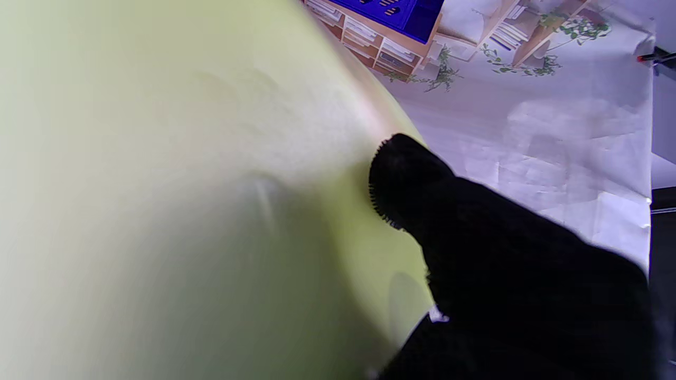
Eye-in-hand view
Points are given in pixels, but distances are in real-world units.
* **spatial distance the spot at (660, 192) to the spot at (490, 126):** 152 centimeters
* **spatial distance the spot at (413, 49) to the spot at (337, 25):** 24 centimeters
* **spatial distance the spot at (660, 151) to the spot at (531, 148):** 132 centimeters
